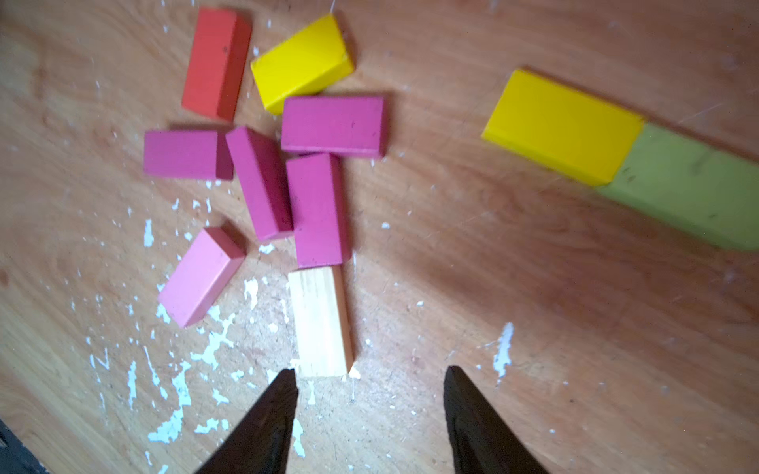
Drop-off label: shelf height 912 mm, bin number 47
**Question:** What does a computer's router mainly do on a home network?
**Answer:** Directs data between devices and the internet

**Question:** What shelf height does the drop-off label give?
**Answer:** The shelf height is 912 mm.

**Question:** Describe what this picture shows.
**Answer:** Colored rectangular blocks in red, yellow, magenta, pink, green and a pale wood tone lie on a worn brown wooden surface, with two dark gripper fingers at the bottom edge.

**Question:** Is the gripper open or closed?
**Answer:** The gripper is open.

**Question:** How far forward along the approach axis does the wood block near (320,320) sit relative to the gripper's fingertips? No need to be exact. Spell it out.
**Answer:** Sixty millimetres.

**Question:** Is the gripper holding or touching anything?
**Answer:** No, it doesn't appear to be holding anything.

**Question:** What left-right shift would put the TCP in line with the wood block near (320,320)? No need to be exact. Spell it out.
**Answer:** Thirty-three millimetres to the left.

